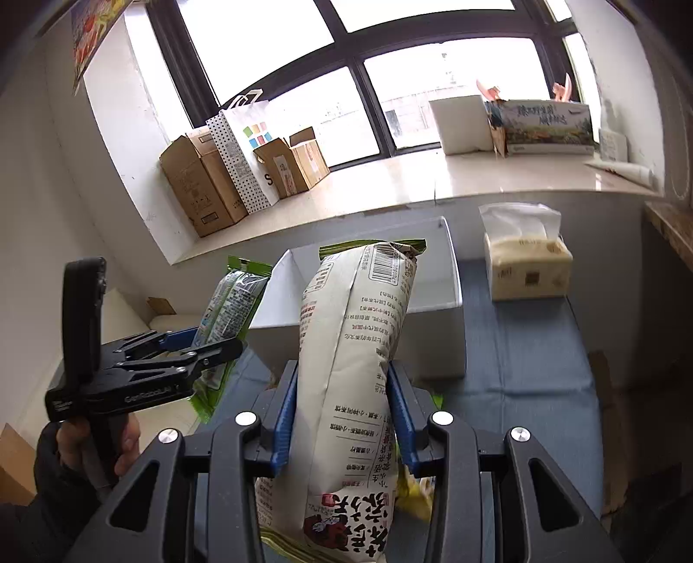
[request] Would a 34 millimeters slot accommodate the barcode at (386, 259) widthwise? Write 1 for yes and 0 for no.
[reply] 1
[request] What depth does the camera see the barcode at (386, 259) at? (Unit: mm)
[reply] About 133 millimeters.
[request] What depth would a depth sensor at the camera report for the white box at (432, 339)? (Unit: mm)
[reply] About 269 millimeters.
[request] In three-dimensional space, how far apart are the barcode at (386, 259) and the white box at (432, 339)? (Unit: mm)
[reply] About 167 millimeters.
